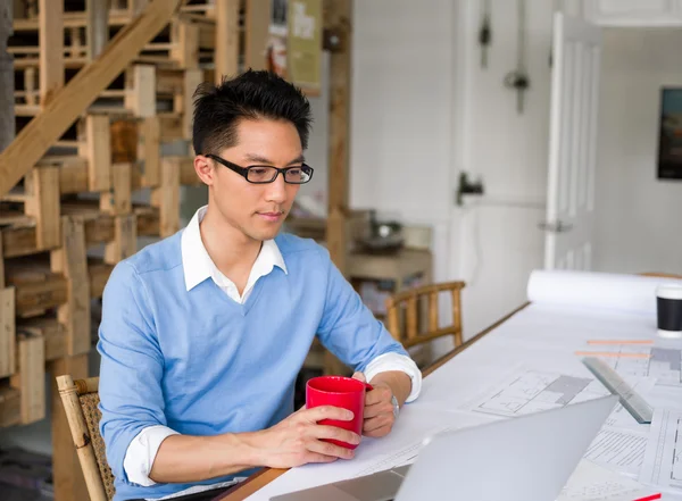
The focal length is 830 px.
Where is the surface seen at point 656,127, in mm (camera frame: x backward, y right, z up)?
(-5680, 2165, 843)

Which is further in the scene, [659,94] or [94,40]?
[659,94]

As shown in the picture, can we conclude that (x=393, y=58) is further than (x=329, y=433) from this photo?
Yes

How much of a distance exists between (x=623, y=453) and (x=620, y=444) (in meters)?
0.04

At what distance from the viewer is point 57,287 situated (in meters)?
2.84

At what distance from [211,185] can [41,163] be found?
1.43m

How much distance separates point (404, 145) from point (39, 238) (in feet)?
9.13

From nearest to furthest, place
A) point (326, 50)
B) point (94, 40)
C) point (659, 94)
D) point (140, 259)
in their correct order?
point (140, 259)
point (94, 40)
point (326, 50)
point (659, 94)

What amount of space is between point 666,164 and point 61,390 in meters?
5.10

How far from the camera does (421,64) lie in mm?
5008

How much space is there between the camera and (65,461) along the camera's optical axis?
293 centimetres

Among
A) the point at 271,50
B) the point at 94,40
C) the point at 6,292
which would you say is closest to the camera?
the point at 6,292

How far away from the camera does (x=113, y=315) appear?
4.71ft

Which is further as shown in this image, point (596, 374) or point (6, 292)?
point (6, 292)

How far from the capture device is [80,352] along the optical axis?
2.94m

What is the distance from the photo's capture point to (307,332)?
1.67 metres

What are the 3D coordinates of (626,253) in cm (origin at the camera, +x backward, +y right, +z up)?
(-580, 200, -2)

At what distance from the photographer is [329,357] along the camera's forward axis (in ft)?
14.8

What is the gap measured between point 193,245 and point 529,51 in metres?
3.72

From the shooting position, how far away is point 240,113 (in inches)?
59.8

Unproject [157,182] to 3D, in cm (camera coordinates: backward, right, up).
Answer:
(-324, -72, 27)

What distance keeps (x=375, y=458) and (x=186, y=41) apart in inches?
95.9

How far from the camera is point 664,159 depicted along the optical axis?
18.6 ft
